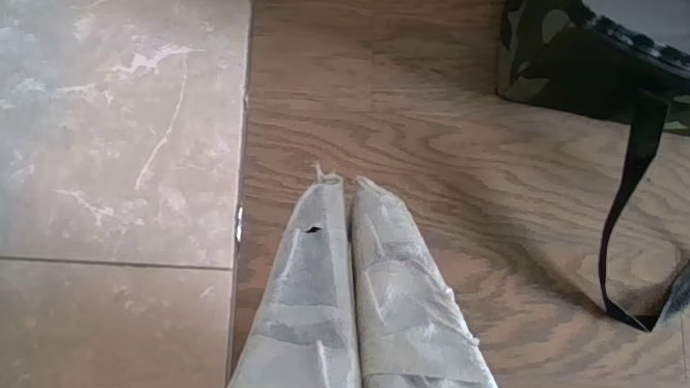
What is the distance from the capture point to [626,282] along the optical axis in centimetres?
67.8

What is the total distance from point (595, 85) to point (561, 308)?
212 millimetres

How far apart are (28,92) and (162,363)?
12.36 inches

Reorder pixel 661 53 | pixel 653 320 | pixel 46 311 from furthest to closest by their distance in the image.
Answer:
1. pixel 653 320
2. pixel 46 311
3. pixel 661 53

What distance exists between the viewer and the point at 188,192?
2.164 feet

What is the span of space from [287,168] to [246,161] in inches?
1.68

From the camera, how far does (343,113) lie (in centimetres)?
69.9

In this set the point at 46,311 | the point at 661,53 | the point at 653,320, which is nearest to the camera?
the point at 661,53

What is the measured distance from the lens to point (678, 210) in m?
0.703

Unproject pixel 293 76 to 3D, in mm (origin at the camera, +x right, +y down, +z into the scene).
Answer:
(-56, -122, 706)

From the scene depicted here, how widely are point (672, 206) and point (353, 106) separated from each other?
0.338 m

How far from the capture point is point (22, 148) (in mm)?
654

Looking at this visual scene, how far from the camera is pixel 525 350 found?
2.134ft

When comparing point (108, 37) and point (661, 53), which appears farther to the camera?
point (108, 37)

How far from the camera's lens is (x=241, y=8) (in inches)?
28.41

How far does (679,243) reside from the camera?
0.694m

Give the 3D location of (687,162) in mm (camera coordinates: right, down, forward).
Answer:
(348, -31, 718)

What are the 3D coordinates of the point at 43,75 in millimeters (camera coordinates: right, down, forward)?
(-315, -124, 678)

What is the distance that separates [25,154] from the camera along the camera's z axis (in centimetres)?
65.3

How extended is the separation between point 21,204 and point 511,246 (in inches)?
19.22

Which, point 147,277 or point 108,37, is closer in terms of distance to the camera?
point 147,277

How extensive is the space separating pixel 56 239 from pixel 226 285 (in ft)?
0.572

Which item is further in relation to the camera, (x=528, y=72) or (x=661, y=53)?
(x=528, y=72)
